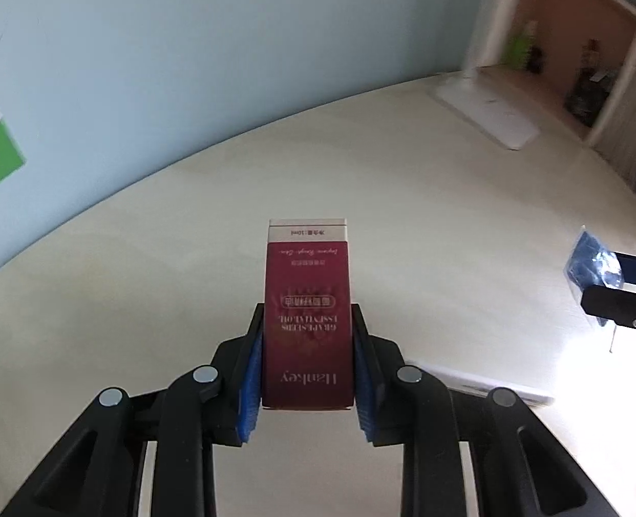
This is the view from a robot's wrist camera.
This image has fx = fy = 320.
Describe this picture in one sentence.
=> A black gripper with blue pads holds a dark red box with a pale end over a whitish surface, with a light blue wall behind it.
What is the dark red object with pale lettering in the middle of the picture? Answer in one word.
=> Box
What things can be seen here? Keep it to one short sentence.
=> A dark red box, black gripper fingers with blue pads, a pale surface, a light blue wall, a green patch on the wall, and a dark arm at the right with something clear and bluish at its tip.
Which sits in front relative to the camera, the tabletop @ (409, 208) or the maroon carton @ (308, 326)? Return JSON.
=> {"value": "maroon carton"}
